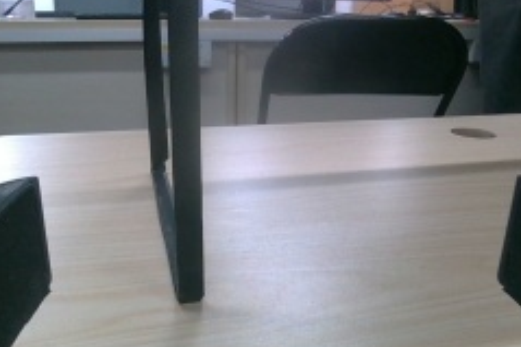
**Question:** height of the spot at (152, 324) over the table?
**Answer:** 0 cm

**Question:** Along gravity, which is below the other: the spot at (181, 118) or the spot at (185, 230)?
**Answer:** The spot at (185, 230)

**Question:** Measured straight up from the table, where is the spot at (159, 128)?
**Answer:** 4 cm

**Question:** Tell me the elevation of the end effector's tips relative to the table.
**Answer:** 9 cm

